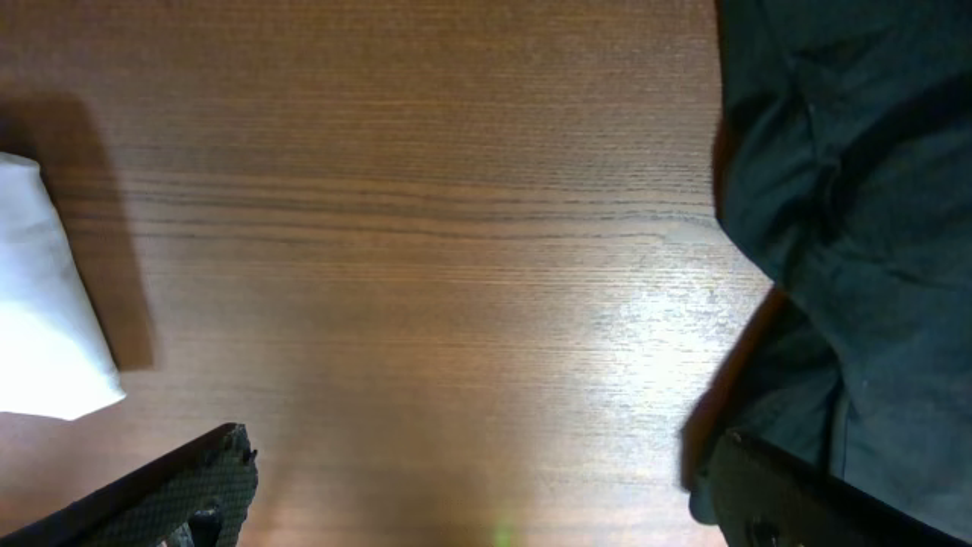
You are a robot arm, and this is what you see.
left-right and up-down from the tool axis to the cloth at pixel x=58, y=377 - 9.7 in left / 4.0 in down.
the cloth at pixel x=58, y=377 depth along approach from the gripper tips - 6.3 in.
